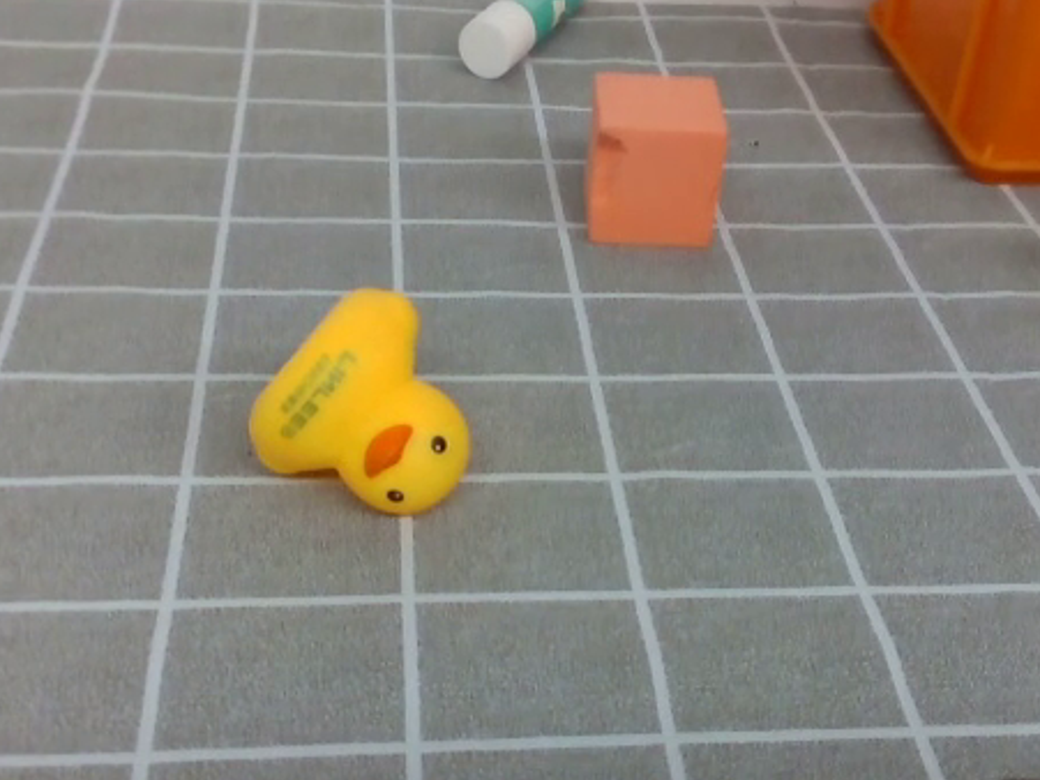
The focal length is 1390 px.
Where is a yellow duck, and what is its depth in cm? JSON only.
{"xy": [349, 411], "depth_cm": 29.2}
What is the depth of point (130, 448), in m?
0.327
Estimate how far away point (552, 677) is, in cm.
28.0
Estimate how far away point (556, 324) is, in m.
0.381
